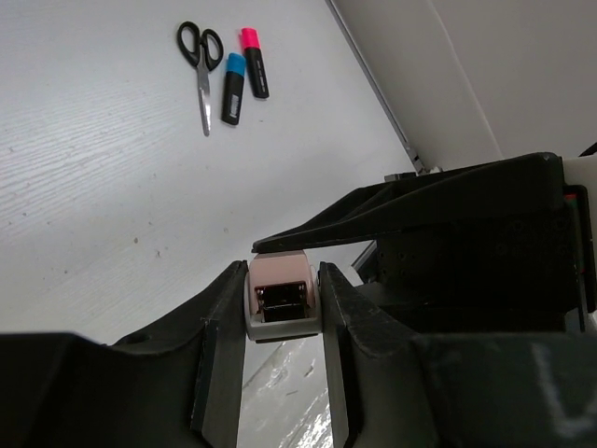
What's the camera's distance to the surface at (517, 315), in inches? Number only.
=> 5.5
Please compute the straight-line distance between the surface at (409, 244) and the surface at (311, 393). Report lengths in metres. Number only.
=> 0.378
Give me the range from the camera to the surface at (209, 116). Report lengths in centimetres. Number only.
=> 47.4
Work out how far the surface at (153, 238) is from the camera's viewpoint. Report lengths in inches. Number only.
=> 15.5
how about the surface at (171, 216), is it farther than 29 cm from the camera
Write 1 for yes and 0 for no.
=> 1
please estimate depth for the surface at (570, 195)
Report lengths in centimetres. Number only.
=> 13.5
